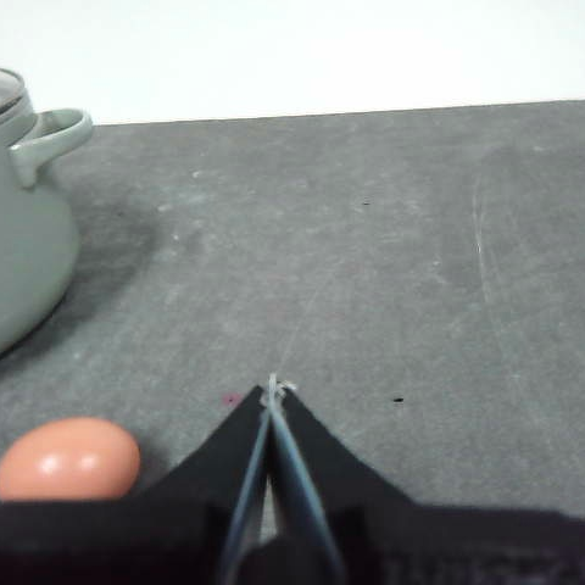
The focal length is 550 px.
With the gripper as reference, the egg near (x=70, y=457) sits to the left.
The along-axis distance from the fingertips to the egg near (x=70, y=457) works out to 8.3 centimeters.
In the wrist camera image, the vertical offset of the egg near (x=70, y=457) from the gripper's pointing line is 7.4 centimeters down.
